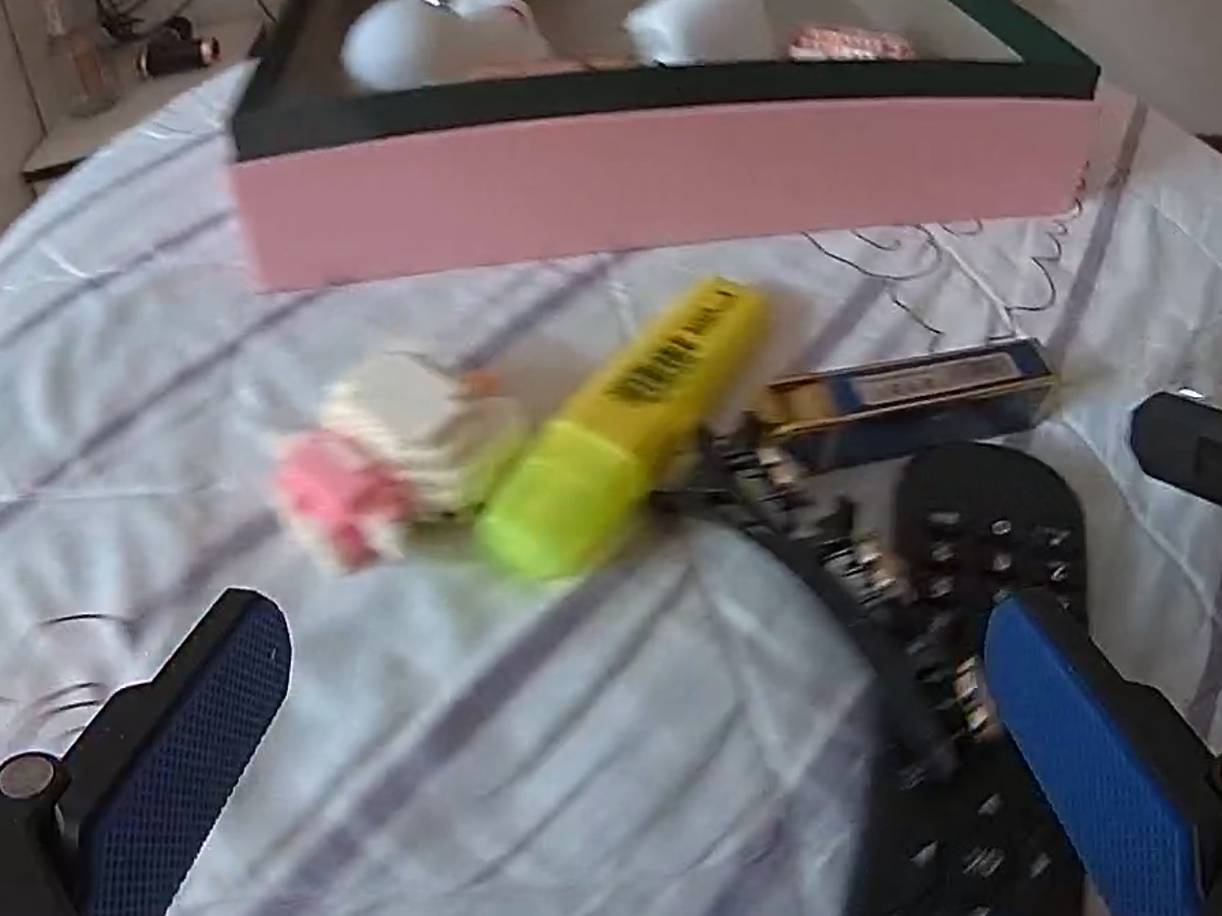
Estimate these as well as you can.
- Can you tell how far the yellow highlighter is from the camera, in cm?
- 17.4 cm.
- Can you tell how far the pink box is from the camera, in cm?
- 22.3 cm.
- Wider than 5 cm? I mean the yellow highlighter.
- Nope.
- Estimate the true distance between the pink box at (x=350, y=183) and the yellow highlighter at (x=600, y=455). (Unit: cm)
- 11.1 cm.
